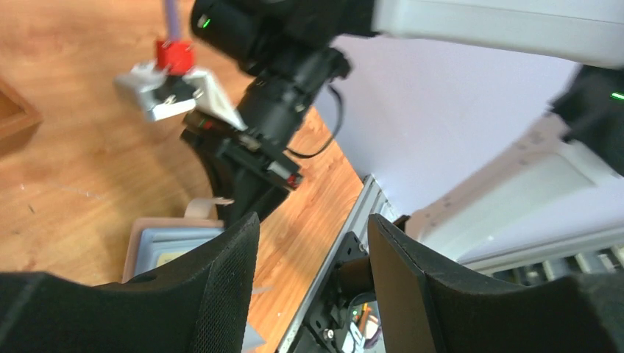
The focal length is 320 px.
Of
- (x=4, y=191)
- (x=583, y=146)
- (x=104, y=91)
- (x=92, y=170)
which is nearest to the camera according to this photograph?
(x=4, y=191)

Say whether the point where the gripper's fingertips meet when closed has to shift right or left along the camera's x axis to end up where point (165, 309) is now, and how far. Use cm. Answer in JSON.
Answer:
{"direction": "left", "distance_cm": 2.6}

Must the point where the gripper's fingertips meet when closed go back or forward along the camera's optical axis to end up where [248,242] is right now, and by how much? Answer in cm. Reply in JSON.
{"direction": "back", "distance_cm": 3.3}

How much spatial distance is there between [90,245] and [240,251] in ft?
0.675

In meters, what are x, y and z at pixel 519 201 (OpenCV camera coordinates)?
(0.186, 0.020, 0.291)

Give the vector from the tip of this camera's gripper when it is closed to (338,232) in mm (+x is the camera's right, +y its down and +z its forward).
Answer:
(36, 69, 378)

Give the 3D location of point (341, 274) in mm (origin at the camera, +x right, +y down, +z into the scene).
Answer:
(34, 133, 446)

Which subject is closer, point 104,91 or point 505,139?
point 104,91

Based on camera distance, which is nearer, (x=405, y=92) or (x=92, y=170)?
(x=92, y=170)

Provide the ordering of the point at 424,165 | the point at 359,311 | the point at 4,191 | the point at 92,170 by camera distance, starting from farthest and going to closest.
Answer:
1. the point at 424,165
2. the point at 359,311
3. the point at 92,170
4. the point at 4,191

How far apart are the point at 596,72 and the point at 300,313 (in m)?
0.378

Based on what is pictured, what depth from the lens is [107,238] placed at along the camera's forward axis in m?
0.256

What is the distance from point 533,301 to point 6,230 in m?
0.292

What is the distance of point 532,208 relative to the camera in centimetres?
29.1

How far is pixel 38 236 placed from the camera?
0.727 ft

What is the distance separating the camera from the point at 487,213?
0.309 meters

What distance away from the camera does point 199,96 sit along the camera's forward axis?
21.6 cm

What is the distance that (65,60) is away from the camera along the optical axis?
28.3 cm

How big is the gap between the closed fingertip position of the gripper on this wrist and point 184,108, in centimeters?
12.9

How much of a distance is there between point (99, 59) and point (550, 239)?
0.787 metres

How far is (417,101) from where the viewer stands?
62.2 cm

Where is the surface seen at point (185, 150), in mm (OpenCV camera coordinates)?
(-145, -32, 349)

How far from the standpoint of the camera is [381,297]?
119mm

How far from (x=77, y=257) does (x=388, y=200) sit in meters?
0.619

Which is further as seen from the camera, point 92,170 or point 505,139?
point 505,139

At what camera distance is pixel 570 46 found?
0.214 metres

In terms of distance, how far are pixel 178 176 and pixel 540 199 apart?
0.350m
